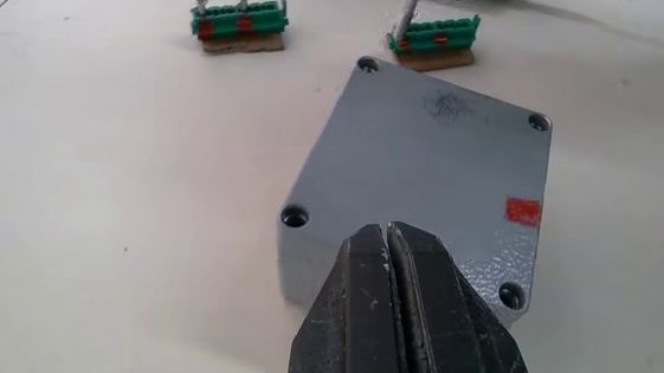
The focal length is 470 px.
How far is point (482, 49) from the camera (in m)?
0.262
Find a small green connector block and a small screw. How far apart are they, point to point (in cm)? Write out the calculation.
Small green connector block: pixel (455, 33), depth ≈ 24.4 cm
Small screw: pixel (200, 0), depth ≈ 22.2 cm
Difference in the image plane ≈ 12.8 cm
Depth difference = 24.4 - 22.2 = 2.2 cm
Distance = sqrt(difference in the image plane^2 + depth difference^2) = sqrt(12.8^2 + 2.2^2) = 13.0 cm
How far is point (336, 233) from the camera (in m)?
0.131
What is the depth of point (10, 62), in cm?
22.1
